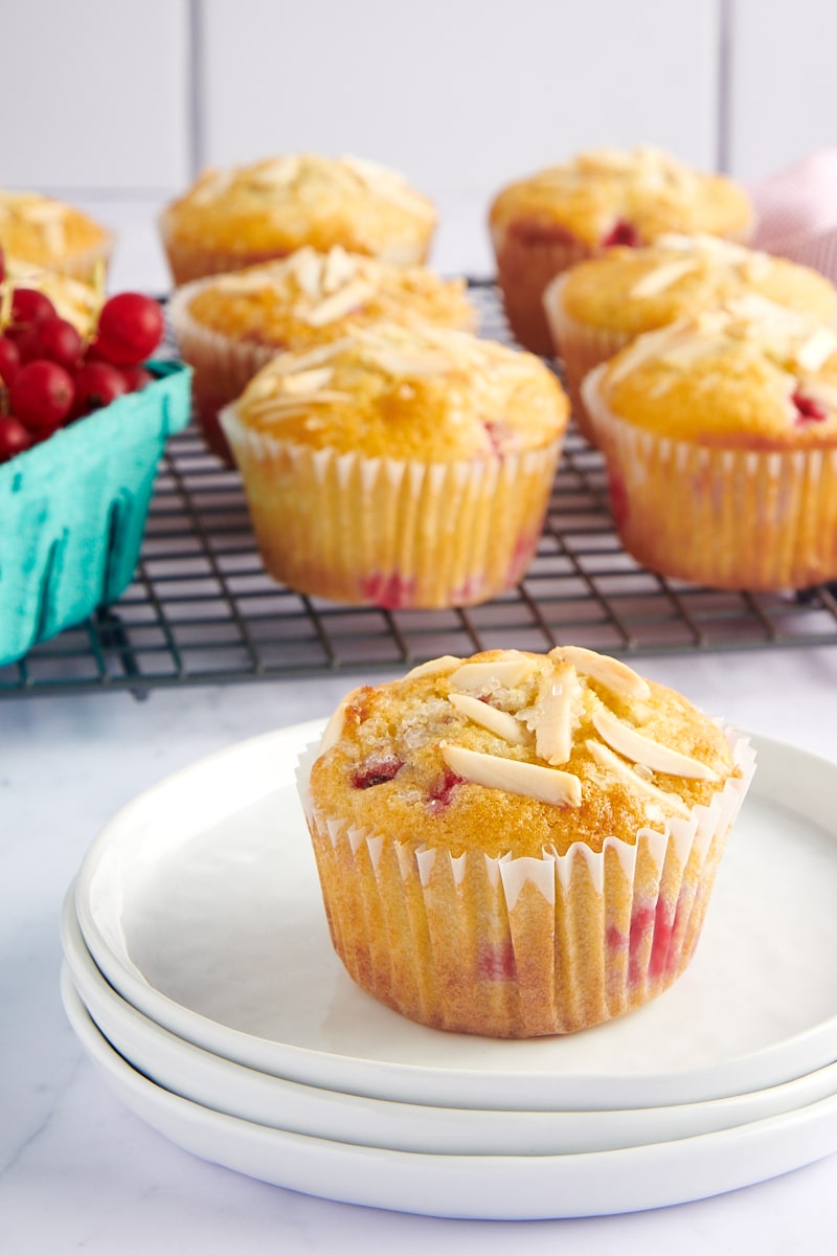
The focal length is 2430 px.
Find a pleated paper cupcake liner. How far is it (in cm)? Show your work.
Position in the image: (520, 918)
Endpoints: (332, 934), (708, 903)
Apparent span = sqrt((708 - 332)**2 + (934 - 903)**2) = 377 px
Real span ~ 5.9 cm
Distance = focal length * real span / apparent span = 2430 * 5.9 / 377 = 38.0 cm
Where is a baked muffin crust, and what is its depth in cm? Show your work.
Position in the image: (517, 753)
Endpoints: (314, 764), (728, 748)
Apparent span = sqrt((728 - 314)**2 + (764 - 748)**2) = 414 px
Real span ~ 6.6 cm
Distance = focal length * real span / apparent span = 2430 * 6.6 / 414 = 38.7 cm
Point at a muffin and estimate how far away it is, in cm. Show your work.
Position in the image: (520, 837)
Endpoints: (320, 868), (738, 804)
Apparent span = sqrt((738 - 320)**2 + (868 - 804)**2) = 423 px
Real span ~ 6.7 cm
Distance = focal length * real span / apparent span = 2430 * 6.7 / 423 = 38.5 cm
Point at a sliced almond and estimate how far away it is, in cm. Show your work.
Position in the image: (514, 775)
Endpoints: (442, 755), (580, 795)
Apparent span = sqrt((580 - 442)**2 + (795 - 755)**2) = 144 px
Real span ~ 2.2 cm
Distance = focal length * real span / apparent span = 2430 * 2.2 / 144 = 37.1 cm
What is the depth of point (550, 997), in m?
0.378
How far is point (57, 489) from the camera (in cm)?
50.0
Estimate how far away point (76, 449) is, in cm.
50.3
